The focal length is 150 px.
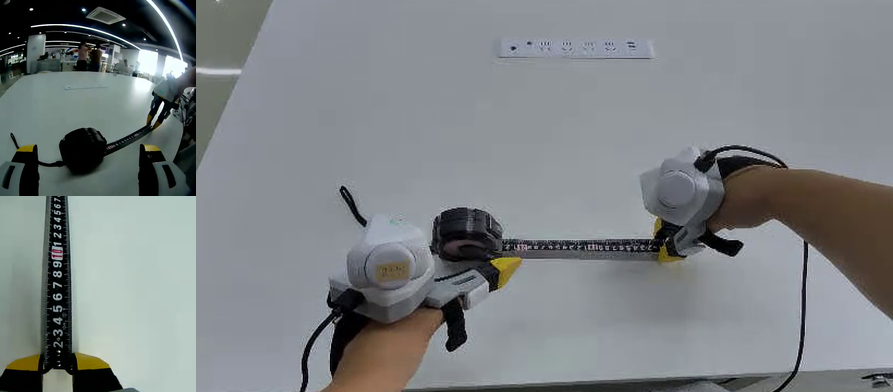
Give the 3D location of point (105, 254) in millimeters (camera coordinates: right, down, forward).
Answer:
(9, -39, 149)

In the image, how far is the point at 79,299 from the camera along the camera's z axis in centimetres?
13.7

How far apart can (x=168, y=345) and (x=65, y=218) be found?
0.577 feet

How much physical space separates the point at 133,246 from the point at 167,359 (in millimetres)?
134

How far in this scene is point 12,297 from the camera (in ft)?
0.402

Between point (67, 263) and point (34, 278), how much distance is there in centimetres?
3.6

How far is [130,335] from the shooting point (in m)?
0.142

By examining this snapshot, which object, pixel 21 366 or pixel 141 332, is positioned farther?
pixel 141 332

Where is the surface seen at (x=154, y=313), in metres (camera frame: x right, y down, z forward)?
(0.062, 0.021, 0.152)

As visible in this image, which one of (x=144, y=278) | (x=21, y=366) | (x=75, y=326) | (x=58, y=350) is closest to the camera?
(x=21, y=366)

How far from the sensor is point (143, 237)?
0.164 metres

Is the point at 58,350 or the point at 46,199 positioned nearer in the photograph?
the point at 58,350

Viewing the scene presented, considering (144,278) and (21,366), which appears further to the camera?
(144,278)

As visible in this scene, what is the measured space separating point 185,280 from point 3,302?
0.212 metres

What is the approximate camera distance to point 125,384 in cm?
13.4

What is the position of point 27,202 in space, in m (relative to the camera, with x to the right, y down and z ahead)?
(-0.080, -0.112, 0.141)

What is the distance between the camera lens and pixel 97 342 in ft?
0.441

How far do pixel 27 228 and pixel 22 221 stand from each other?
1.3cm

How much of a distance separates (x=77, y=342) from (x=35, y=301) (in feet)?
0.178

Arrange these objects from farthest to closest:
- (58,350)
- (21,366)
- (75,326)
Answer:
(75,326) > (58,350) > (21,366)

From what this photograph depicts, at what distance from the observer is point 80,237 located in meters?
0.146

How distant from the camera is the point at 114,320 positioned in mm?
141

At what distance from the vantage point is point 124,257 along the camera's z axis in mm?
153
